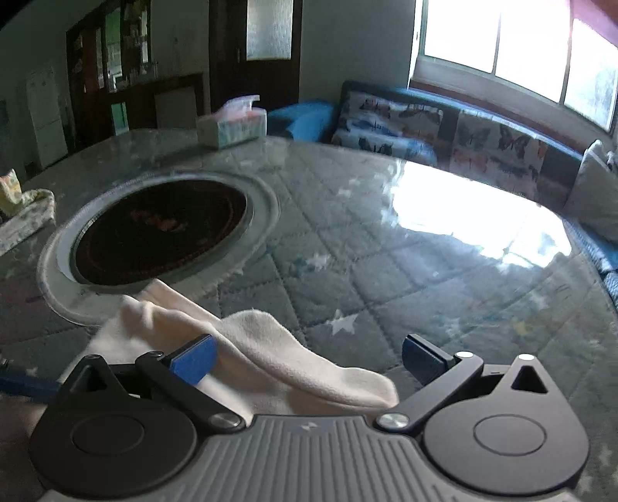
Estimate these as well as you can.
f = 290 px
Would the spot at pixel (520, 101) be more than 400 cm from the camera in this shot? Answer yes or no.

no

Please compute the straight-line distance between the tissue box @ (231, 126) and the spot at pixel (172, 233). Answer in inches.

roughly 11.7 in

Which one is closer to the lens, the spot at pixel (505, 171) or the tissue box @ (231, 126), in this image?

the tissue box @ (231, 126)

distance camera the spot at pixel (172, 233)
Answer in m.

roughly 0.289 m

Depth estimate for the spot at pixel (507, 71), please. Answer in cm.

roughly 157.7 cm

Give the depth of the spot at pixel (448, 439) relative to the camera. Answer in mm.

roughly 44 mm

